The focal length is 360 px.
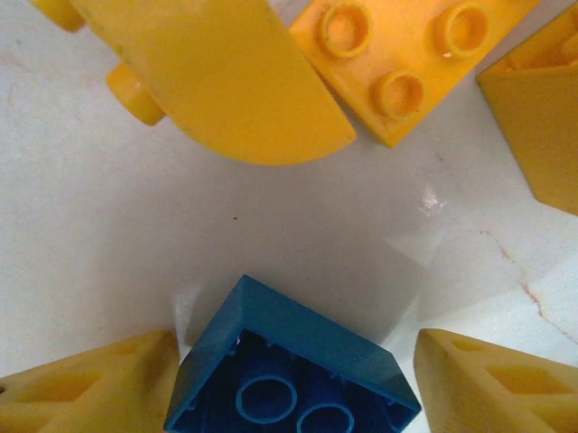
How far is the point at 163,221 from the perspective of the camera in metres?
0.08

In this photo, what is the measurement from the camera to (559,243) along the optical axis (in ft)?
0.32

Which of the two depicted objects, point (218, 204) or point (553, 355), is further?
point (553, 355)

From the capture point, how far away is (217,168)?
0.08 meters

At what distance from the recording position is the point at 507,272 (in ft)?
0.32

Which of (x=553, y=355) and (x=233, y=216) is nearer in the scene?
(x=233, y=216)

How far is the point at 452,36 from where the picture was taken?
6.7cm

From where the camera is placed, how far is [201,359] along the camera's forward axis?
0.08 meters

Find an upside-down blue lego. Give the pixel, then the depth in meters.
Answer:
(289,378), 0.075 meters

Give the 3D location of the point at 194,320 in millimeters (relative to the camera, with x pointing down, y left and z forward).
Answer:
(27, 25, 92)

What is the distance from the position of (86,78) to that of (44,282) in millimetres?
50

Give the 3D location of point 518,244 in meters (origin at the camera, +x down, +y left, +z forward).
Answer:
(0.008, -0.062, 0.095)

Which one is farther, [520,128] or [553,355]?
[553,355]

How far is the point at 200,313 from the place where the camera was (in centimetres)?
9.2

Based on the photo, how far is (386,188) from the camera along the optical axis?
0.283 ft

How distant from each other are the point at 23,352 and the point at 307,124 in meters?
0.10

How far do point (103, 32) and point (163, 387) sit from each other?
0.08 metres

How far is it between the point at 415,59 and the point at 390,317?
2.61 inches
